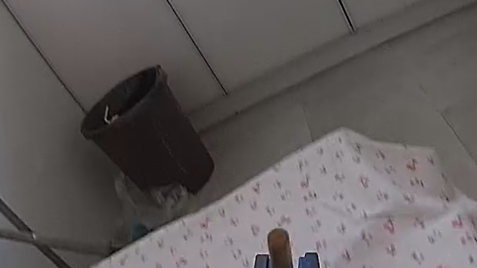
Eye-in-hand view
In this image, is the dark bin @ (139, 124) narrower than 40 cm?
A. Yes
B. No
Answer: A
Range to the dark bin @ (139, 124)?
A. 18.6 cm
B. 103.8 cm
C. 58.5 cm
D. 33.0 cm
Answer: B
